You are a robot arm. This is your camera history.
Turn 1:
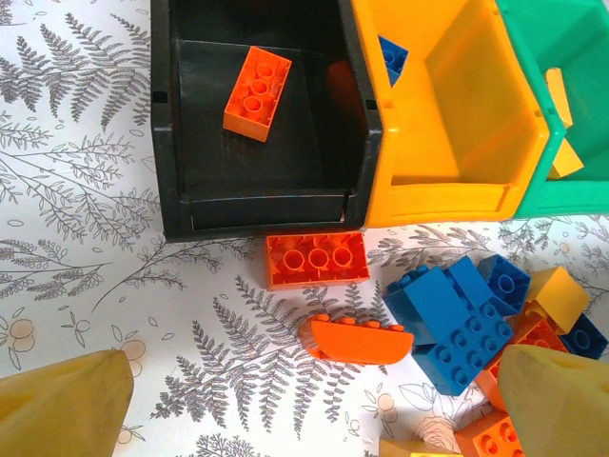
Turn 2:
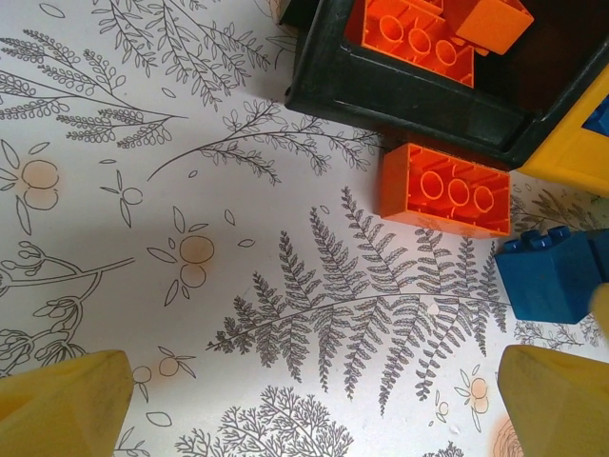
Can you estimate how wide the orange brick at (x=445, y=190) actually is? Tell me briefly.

3.0 centimetres wide.

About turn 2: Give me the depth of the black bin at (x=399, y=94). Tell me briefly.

Somewhere near 14.3 centimetres.

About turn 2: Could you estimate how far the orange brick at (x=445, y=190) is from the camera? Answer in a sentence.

The depth is 17.1 centimetres.

